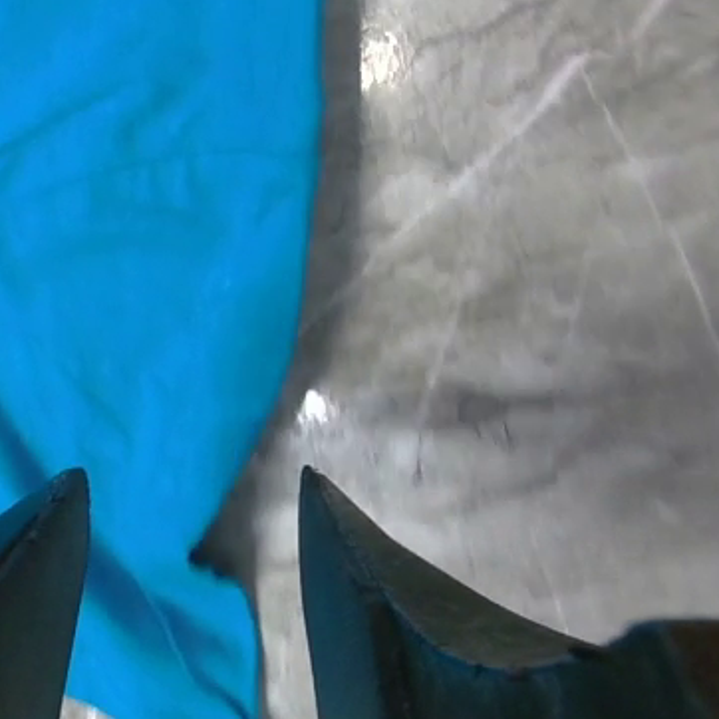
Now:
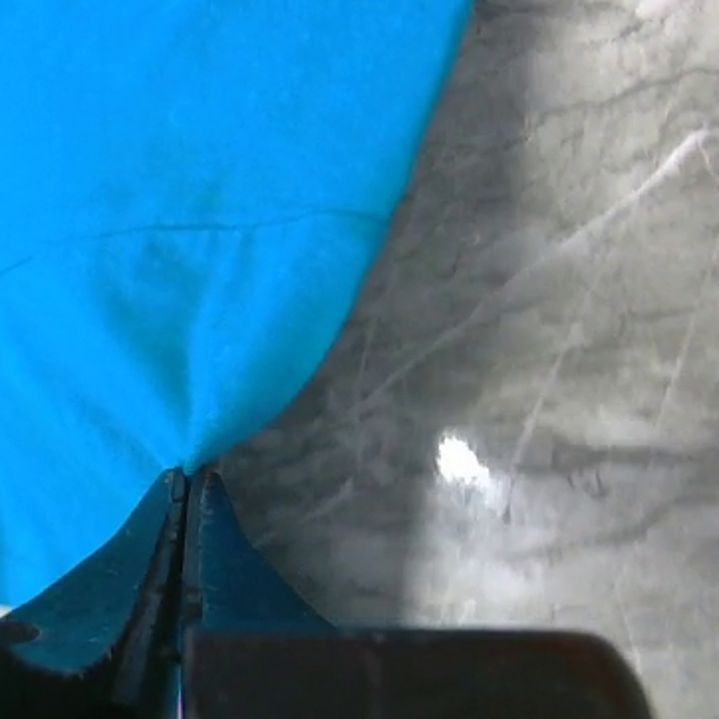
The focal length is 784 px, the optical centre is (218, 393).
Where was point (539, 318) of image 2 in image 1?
[433, 267]
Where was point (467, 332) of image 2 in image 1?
[361, 287]
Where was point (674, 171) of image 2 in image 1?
[558, 101]
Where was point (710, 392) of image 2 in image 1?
[609, 329]
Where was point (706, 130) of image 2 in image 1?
[587, 54]
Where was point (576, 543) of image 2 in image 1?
[489, 495]
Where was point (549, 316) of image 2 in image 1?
[443, 264]
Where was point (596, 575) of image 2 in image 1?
[512, 525]
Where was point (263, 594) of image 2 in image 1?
on the gripper
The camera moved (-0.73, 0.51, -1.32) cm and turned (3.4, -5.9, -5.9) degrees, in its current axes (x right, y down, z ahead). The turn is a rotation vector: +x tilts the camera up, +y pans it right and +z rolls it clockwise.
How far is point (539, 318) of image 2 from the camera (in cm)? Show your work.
Same point in image 1: (433, 267)
Lens distortion: small
Corrected for the turn = (433, 267) rotated by (-3.4, 5.9, 5.9) degrees = (531, 338)
Shift in y = 338 - 318 = 20 px
Pixels from centre = 338 - 393 = -55 px
Depth = (focal length × move down - pixels from centre × move ahead) / shift = (784 × 0.51 - (-55) × (-1.32)) / 20 = (399.84 - 72.6) / 20 = 327.24 / 20 = 16.4 cm
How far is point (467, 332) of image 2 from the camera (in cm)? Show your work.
Same point in image 1: (361, 287)
Lens distortion: small
Corrected for the turn = (361, 287) rotated by (-3.4, 5.9, 5.9) degrees = (453, 352)
Shift in y = 352 - 332 = 20 px
Pixels from centre = 352 - 393 = -41 px
Depth = (focal length × move down - pixels from centre × move ahead) / shift = (784 × 0.51 - (-41) × (-1.32)) / 20 = (399.84 - 54.12) / 20 = 345.72 / 20 = 17.3 cm
